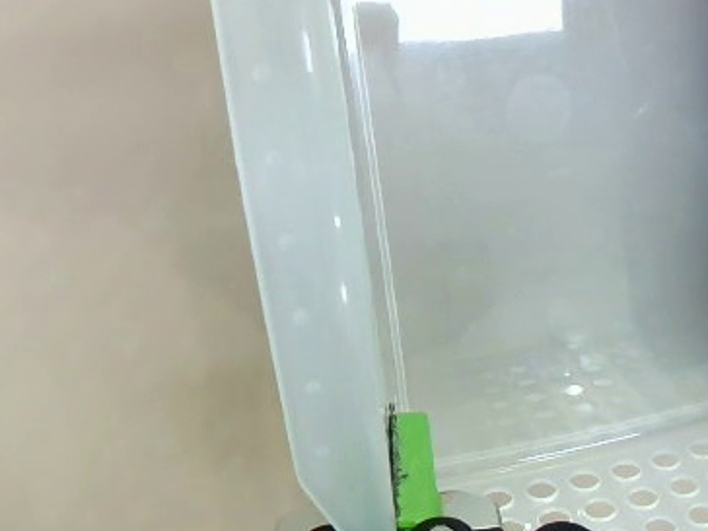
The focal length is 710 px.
which is nearer, the spot at pixel [438, 8] or the spot at pixel [565, 393]
Answer in a sentence. That's the spot at pixel [438, 8].
what is distance of the spot at pixel [55, 294] to the camera
Tell me briefly. Roughly 19.2 centimeters.
Please report the distance between the lens and the spot at pixel [349, 41]. Answer in a sentence. It's 17.4 centimeters away.
From where this photo was taken, how far away is the spot at pixel [432, 409]? Answer in a sentence. That's 20.9 centimeters.
Distance of the spot at pixel [76, 450] from the lens? Tell me briefly. Close to 20.8 centimeters.
Tell me the distance from the viewpoint to the spot at pixel [181, 411]. Answer in a sentence. It's 20.2 centimeters away.
distance the spot at pixel [349, 41] and the spot at pixel [432, 409]
Answer in a sentence. It's about 10.9 centimeters.
